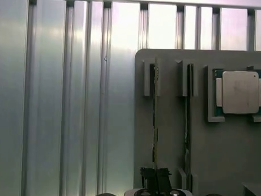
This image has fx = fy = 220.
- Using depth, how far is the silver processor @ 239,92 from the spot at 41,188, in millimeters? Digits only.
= 228
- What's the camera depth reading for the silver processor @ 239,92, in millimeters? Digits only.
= 216
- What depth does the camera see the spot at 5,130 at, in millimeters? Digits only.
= 241
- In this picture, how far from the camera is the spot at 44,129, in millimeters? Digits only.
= 241
